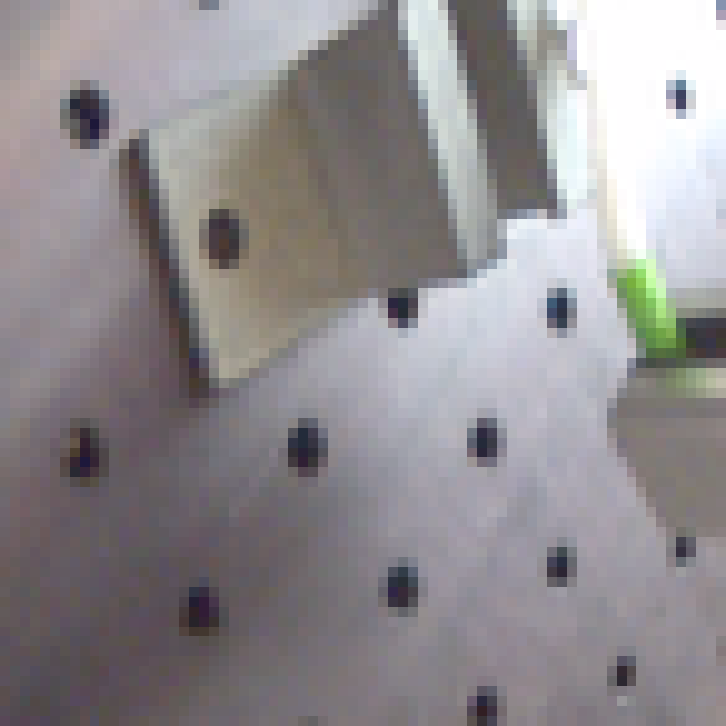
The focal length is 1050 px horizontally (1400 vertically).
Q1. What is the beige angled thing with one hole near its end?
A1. It looks like a bent bracket.

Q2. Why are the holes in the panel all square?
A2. They're round, not square.

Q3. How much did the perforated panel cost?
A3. The photo can't tell me that.

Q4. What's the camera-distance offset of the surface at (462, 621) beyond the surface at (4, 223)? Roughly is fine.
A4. about 4 cm

